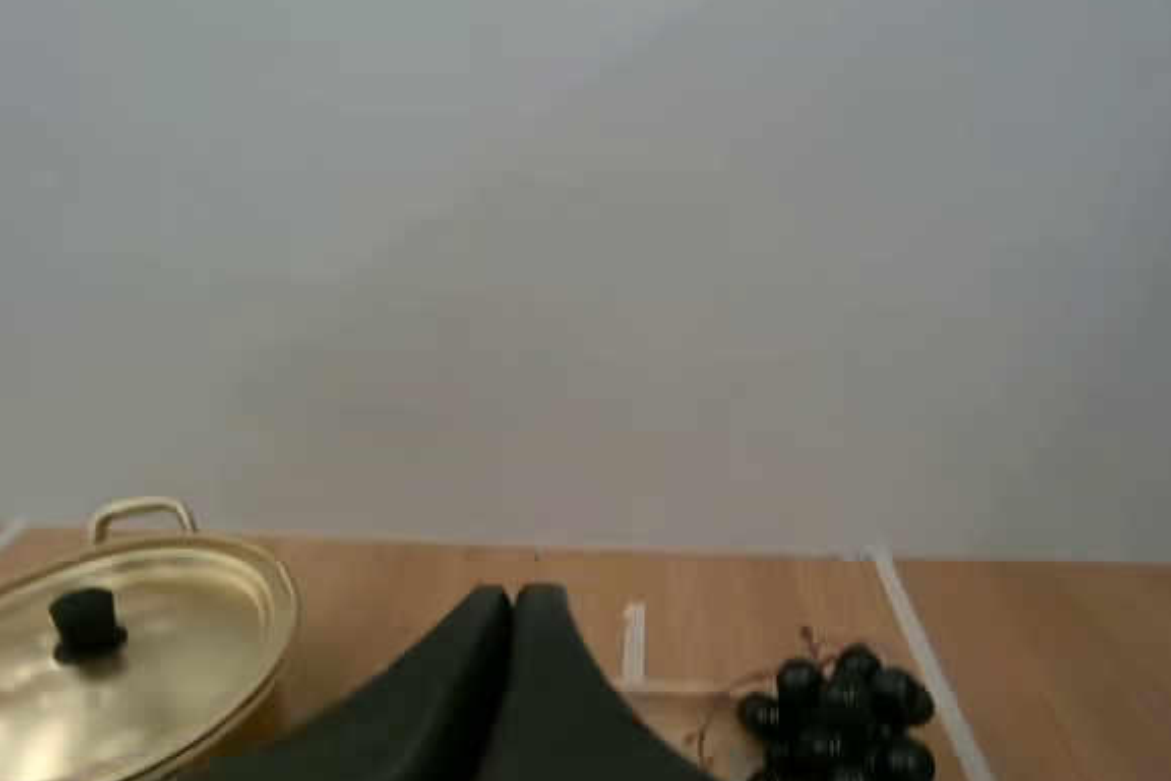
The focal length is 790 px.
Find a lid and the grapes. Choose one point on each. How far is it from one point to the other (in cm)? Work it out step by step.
Lid: at (133, 674), depth ≈ 32.8 cm
Grapes: at (842, 755), depth ≈ 31.3 cm
Offset across the image ≈ 29.3 cm
Depth offset = 32.8 - 31.3 = 1.5 cm
Total distance = √(offset across the image² + depth offset²) = √(29.3² + 1.5²) = 29.3 cm
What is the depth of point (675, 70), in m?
0.41
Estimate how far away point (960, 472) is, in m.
0.50
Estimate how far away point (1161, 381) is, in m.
0.47
